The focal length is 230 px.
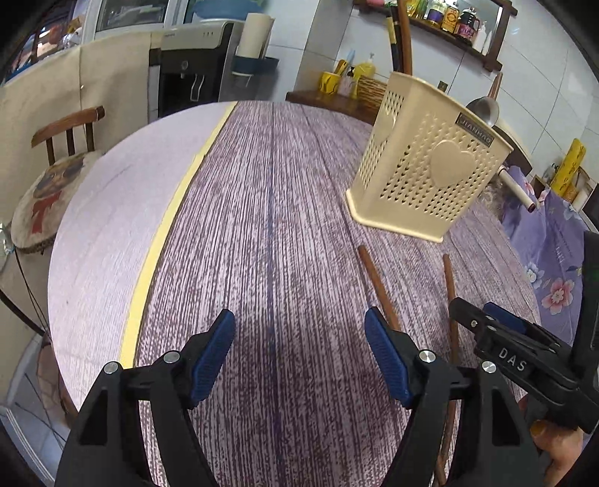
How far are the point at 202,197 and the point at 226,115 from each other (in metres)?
0.264

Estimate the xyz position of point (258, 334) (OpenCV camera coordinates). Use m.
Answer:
(-0.025, 0.051, 0.134)

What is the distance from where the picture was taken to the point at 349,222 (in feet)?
0.753

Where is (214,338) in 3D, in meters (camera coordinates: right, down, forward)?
(-0.036, 0.037, 0.087)

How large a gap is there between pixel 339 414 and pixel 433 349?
0.097 metres

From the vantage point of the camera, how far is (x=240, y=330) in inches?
5.23

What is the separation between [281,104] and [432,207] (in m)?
0.469

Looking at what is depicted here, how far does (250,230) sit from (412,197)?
16.3cm

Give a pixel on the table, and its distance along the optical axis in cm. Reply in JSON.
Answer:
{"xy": [292, 224], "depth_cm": 20.6}

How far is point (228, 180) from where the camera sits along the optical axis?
0.229 metres

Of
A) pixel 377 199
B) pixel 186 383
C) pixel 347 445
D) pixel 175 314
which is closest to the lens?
pixel 186 383

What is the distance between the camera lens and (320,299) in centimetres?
16.1

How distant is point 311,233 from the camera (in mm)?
204

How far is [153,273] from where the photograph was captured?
0.458 feet

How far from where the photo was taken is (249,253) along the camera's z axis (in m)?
0.174

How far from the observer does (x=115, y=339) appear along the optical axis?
0.332 ft

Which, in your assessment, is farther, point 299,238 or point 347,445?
point 299,238

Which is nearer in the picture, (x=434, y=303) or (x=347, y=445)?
(x=347, y=445)
